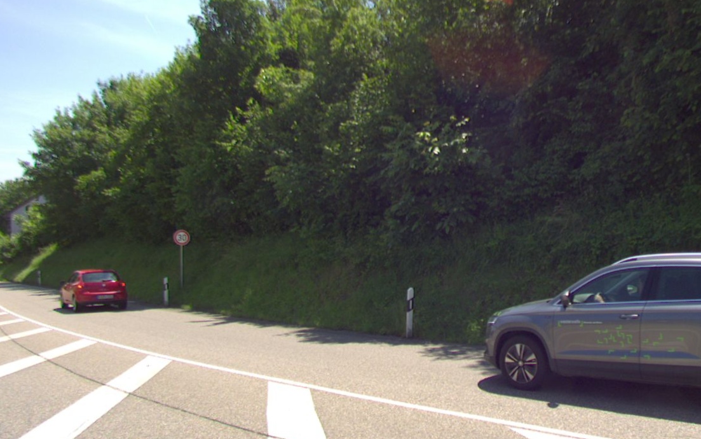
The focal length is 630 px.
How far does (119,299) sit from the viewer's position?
22897 mm

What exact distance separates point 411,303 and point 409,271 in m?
1.48

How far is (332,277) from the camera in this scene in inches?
760

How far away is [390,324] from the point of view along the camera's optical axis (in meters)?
14.8

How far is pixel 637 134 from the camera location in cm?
1250

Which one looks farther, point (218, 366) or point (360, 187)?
point (360, 187)

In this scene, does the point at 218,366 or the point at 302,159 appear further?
the point at 302,159

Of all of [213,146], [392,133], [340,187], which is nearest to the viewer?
[392,133]

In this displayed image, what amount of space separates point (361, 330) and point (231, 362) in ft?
14.3

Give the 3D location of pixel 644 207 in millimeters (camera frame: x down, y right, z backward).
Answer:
(-277, 6091, -12516)

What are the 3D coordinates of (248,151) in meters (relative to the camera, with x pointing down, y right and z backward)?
(-2.66, -4.05, -26.81)

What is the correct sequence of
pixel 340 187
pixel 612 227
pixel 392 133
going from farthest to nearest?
pixel 340 187 → pixel 392 133 → pixel 612 227

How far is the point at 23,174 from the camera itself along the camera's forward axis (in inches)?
2274

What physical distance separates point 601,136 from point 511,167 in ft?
8.03

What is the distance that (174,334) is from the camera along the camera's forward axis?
17.3m

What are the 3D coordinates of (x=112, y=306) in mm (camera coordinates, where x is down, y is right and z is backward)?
(2890, -7940, -22697)

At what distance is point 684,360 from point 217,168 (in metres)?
23.4

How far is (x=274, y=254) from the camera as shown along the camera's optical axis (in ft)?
78.5

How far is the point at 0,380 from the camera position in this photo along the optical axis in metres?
10.2

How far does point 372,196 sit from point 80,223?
1433 inches

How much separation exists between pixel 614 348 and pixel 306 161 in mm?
16962

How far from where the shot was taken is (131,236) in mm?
42247
